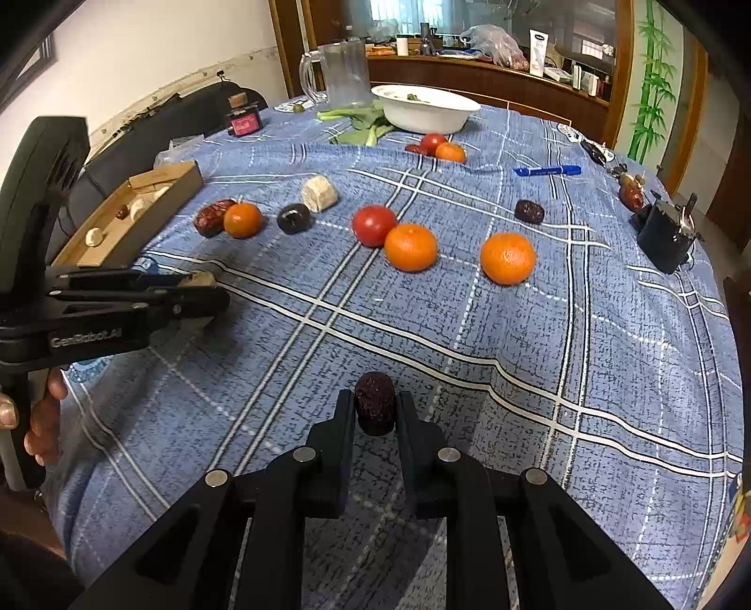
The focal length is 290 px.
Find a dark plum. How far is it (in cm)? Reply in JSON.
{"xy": [294, 218], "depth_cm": 20.9}
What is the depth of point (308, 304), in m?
0.18
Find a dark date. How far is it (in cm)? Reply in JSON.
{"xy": [374, 408], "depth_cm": 11.2}
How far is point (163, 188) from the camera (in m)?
0.29
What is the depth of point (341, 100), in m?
0.38
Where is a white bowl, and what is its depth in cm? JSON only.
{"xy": [425, 113], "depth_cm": 28.1}
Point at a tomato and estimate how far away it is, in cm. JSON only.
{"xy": [374, 225], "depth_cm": 18.5}
